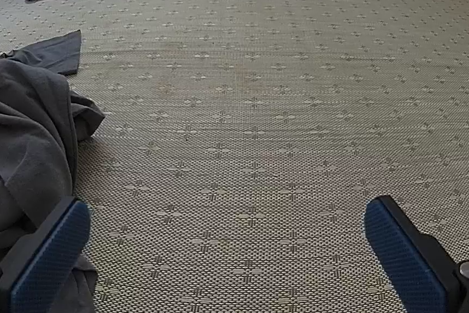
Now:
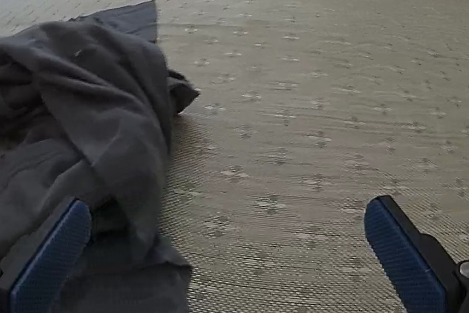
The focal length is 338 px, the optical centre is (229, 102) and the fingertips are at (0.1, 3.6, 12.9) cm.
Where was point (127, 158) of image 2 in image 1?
[32, 178]
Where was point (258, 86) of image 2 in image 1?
[165, 105]
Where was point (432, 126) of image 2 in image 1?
[337, 129]
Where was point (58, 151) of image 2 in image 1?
out of view
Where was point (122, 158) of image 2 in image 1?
[28, 178]
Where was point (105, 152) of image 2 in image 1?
[15, 174]
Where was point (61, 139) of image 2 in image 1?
out of view
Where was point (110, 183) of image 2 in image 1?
[20, 201]
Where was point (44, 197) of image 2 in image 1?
out of view
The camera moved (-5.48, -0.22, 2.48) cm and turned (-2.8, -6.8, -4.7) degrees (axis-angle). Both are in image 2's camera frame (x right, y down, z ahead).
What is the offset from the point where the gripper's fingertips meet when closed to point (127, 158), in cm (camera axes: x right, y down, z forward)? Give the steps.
Match in image 1: (32, 178)
Lens distortion: too large to triangulate
Estimated depth ≈ 20.2 cm
Right of the camera ≈ -6.4 cm
Down from the camera ≈ 3.5 cm
Offset = (right, down, depth) − fingertips = (-6.4, 3.5, 20.2) − (0.1, 3.6, 12.9) = (-6.5, -0.1, 7.3) cm
Between the fingers? no
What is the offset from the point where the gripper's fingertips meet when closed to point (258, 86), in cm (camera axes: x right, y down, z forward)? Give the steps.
Match in image 1: (165, 105)
Lens distortion: small
Corrected for the turn = (165, 105) rotated by (2.8, 6.8, 4.7) degrees = (206, 85)
Parallax in x = 206 − 258 = -52 px
Pixels from centre = 206 − 229 = -23 px
Depth = (focal length × move right − pixels from centre × move ahead) / parallax = (338 × (-5.48) − (-23) × 2.48) / (-52) = (-1852.24 − (-57.04)) / (-52) = -1795.2 / (-52) = 34.5 cm
Right of the camera = (x − centre x) × depth / focal length = (258 − 229) × 34.5 / 338 = 3.0 cm
Down from the camera = (y − centre y) × depth / focal length = (86 − 102) × 34.5 / 338 = -1.6 cm
Offset = (right, down, depth) − fingertips = (3.0, -1.6, 34.5) − (0.1, 3.6, 12.9) = (2.9, -5.2, 21.6) cm
Between the fingers? no
